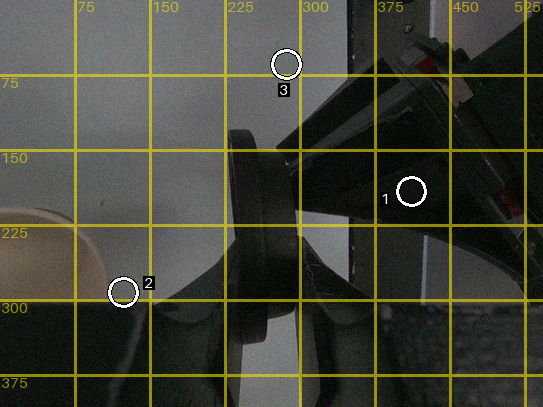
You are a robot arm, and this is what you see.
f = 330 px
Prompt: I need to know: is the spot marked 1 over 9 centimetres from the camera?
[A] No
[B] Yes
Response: B

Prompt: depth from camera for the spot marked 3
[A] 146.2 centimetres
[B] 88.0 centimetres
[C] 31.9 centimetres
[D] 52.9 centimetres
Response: C

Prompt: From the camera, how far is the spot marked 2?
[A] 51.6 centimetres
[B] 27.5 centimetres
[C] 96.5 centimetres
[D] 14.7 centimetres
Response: B

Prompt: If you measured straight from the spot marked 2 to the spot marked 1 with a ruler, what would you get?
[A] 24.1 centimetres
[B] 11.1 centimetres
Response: A

